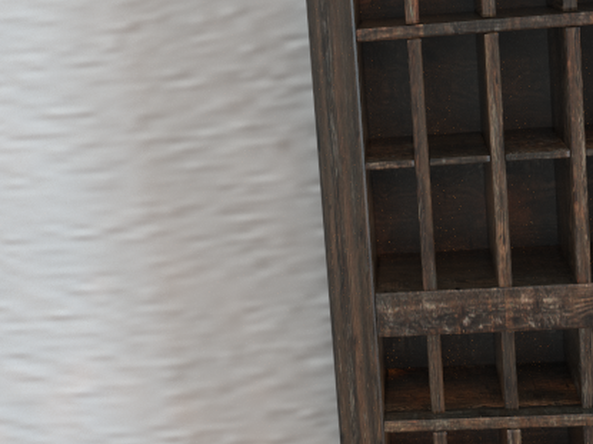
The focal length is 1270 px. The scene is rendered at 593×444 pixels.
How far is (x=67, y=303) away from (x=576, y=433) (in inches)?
7.5

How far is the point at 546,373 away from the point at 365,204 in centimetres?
10

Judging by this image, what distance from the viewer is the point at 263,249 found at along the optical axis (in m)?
0.47

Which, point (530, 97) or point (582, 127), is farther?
point (530, 97)

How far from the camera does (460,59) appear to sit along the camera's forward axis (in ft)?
1.43

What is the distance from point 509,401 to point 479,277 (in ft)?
0.13

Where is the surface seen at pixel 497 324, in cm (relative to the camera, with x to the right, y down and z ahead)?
(6, 3, 40)

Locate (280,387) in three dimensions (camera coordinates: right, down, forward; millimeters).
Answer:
(-6, 62, 478)

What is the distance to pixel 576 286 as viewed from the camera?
1.30 ft

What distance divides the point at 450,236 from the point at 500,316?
6 cm

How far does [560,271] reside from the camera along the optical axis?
41cm

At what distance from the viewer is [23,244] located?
48 cm

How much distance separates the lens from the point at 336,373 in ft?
1.35

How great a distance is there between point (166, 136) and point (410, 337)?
0.12 m

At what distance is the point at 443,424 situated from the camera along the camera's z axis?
0.41 metres

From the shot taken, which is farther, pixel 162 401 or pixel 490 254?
pixel 162 401

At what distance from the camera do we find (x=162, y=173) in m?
0.47

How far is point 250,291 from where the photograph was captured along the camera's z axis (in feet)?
1.55

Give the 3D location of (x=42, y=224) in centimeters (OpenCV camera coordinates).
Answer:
(-10, 0, 48)

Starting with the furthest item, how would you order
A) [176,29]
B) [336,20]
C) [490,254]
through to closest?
[176,29] > [490,254] > [336,20]

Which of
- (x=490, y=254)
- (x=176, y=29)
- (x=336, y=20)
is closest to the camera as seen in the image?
(x=336, y=20)

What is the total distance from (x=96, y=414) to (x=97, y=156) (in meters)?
0.10

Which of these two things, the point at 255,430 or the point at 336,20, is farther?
the point at 255,430
